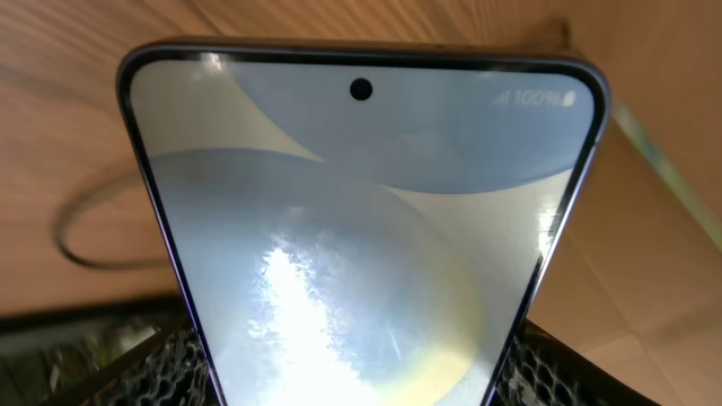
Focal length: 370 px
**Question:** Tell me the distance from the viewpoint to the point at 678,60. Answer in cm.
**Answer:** Depth: 52.8 centimetres.

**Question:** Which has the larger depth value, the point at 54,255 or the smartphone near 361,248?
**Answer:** Probably the point at 54,255.

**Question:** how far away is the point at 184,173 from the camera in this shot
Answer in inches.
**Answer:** 2.5 inches, roughly.

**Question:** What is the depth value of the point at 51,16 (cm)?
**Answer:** I'd say 14.5 centimetres.

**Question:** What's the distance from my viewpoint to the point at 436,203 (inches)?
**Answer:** Maybe 2.6 inches.

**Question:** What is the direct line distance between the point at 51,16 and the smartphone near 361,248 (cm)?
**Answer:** It's about 16.7 centimetres.

